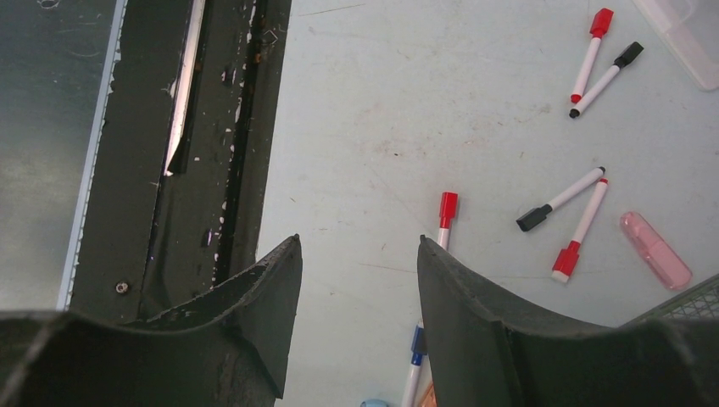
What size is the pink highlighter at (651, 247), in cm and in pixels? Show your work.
Real span ≈ 8.5 cm
Edges: (624, 214), (684, 287)
Span in pixels = sqrt((684 - 624)^2 + (287 - 214)^2) = 94 px
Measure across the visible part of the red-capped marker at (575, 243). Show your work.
Real span ≈ 11.1 cm
Edges: (557, 280), (606, 181)
Span in pixels = sqrt((606 - 557)^2 + (280 - 181)^2) = 110 px
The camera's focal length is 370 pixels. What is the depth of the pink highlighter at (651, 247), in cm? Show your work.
Distance = focal length * real span / span in pixels = 370 * 8.5 / 94 = 33.5 cm
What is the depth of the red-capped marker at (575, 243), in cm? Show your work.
Distance = focal length * real span / span in pixels = 370 * 11.1 / 110 = 37.3 cm
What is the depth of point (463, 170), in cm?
35.4
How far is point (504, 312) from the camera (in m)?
0.077
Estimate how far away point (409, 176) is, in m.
0.349
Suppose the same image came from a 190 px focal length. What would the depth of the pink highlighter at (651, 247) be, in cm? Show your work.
Distance = focal length * real span / span in pixels = 190 * 8.5 / 94 = 17.2 cm
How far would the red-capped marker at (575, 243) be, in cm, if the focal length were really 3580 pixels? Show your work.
Distance = focal length * real span / span in pixels = 3580 * 11.1 / 110 = 361.3 cm
